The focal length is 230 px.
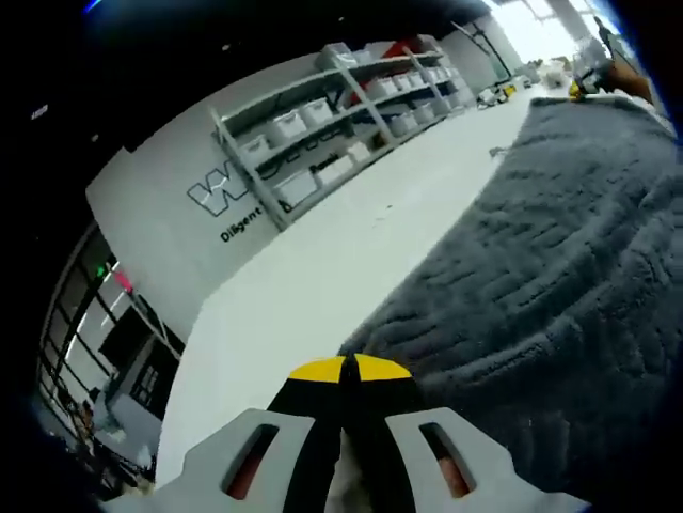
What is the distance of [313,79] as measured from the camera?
71.46 inches

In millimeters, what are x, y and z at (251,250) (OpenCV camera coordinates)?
(-1027, -62, 2332)

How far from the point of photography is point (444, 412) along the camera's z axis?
6.1 centimetres

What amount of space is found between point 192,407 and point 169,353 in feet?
7.483

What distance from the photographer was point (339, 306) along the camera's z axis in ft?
0.688

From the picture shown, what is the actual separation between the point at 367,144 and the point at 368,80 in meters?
1.196

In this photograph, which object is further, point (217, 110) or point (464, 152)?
point (217, 110)

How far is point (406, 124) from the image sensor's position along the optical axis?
2543 mm

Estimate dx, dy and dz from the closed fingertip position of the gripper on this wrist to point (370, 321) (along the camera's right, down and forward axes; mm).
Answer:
(21, -3, 38)

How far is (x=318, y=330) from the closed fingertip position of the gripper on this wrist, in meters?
0.076

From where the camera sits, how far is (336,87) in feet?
8.039

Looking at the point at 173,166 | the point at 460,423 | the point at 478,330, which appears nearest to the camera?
the point at 460,423

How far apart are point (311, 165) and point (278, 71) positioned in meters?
1.528

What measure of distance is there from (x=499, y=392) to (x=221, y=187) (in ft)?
8.575

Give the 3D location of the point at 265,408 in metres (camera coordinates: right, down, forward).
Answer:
(-0.064, 0.122, 0.143)

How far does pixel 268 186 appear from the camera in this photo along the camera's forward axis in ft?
7.688

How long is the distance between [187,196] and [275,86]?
1766 millimetres

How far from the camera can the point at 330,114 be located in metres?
1.945

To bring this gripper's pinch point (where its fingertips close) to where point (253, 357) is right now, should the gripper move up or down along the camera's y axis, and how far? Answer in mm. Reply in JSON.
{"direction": "down", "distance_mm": 62}

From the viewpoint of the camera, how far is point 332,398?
0.246 feet

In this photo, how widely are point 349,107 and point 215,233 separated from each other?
2.321 metres

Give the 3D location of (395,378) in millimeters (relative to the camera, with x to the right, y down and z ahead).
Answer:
(22, 53, 86)

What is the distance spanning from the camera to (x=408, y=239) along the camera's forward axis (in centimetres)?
23.6

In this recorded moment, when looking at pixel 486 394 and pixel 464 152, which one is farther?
pixel 464 152

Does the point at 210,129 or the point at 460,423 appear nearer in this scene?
the point at 460,423

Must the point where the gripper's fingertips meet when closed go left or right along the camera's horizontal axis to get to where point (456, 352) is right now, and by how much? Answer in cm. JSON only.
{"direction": "right", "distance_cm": 6.1}

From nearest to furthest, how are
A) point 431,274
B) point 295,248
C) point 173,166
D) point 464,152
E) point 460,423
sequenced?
1. point 460,423
2. point 431,274
3. point 464,152
4. point 295,248
5. point 173,166
